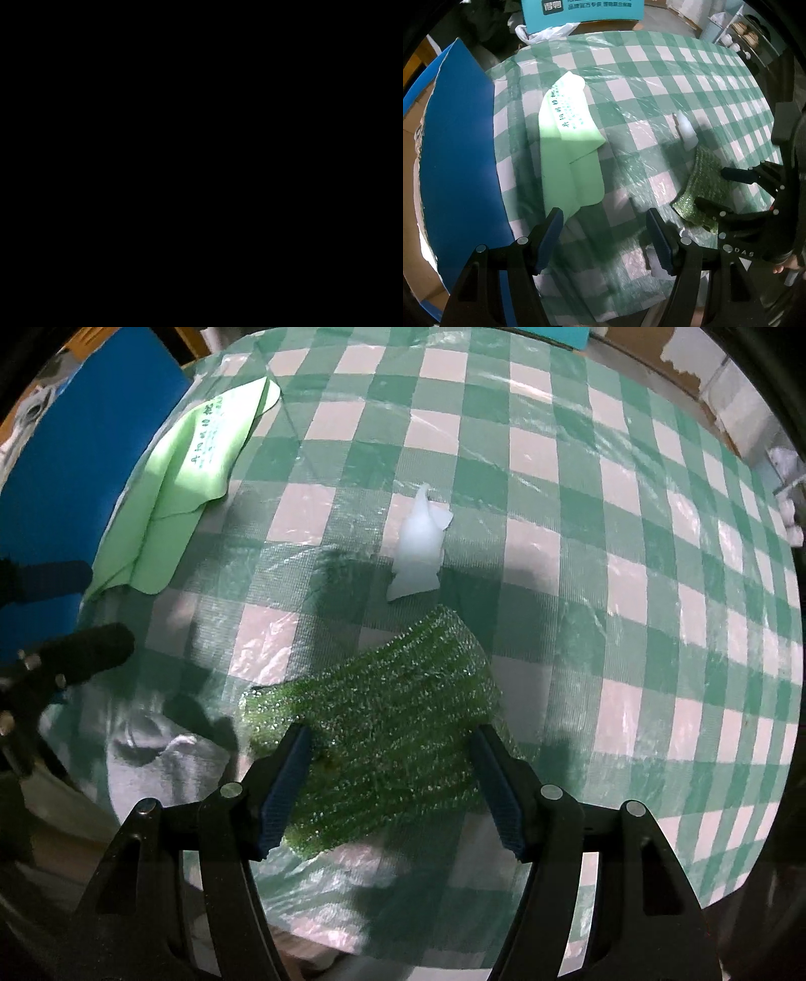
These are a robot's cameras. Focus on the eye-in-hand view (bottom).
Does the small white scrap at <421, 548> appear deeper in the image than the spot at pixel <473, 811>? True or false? True.
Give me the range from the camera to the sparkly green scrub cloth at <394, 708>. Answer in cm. 12.1 centimetres.
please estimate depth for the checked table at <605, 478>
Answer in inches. 5.2 inches.
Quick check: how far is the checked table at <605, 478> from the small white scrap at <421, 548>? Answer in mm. 128 millimetres.
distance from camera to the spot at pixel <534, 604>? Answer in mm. 132 millimetres.
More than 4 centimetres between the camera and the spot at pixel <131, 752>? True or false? True.
